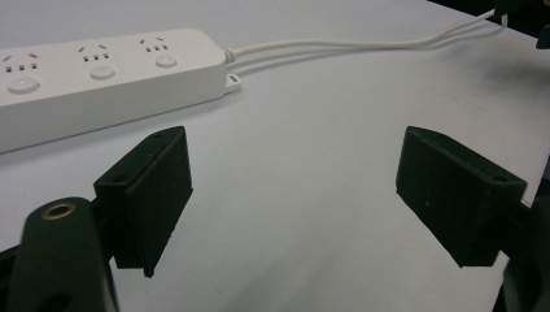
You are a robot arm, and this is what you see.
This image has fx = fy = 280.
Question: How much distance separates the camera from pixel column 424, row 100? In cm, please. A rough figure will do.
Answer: It's roughly 27 cm from the lens.

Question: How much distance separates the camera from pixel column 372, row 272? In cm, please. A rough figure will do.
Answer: It's roughly 15 cm from the lens.

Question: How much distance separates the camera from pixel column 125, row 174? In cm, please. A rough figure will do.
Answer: It's roughly 7 cm from the lens.

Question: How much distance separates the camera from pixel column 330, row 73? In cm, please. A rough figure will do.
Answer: It's roughly 29 cm from the lens.

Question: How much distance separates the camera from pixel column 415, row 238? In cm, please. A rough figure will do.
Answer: It's roughly 16 cm from the lens.

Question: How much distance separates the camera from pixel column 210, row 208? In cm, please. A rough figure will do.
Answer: It's roughly 16 cm from the lens.

